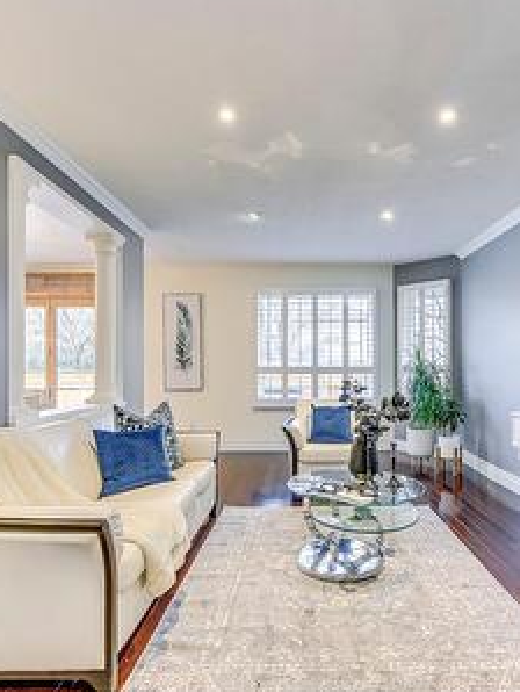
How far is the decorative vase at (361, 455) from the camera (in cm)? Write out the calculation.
Edges: (363, 432), (363, 478)
Real size ≈ 30.5 cm
Apparent size = 478 - 432 = 46 px
Focal length ≈ 530 px
Depth = focal length × real size / apparent size = 530 × 30.5 / 46 = 351.4 cm
